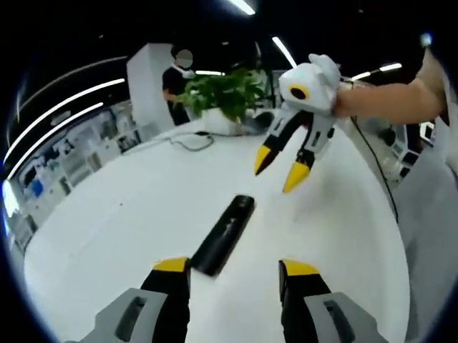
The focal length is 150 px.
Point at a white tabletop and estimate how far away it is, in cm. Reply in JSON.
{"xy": [129, 214], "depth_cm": 28.5}
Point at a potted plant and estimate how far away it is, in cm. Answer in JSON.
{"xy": [222, 93], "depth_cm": 51.4}
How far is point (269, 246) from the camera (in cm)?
19.7
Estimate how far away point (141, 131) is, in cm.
247.1
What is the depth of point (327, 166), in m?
0.355
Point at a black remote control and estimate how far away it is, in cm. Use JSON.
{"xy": [223, 236], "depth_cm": 20.9}
